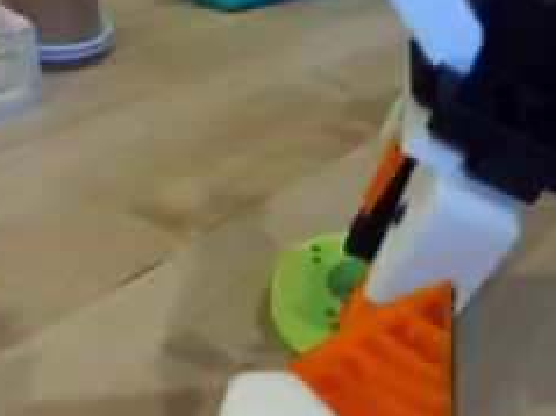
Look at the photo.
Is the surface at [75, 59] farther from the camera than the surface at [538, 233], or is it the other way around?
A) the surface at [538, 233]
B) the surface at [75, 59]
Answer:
B
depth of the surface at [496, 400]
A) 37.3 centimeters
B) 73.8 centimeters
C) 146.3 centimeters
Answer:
A
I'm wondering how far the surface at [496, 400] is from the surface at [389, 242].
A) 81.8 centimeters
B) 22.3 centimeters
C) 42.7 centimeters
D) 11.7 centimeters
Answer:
D
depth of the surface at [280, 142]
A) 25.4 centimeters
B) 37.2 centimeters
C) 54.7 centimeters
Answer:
C
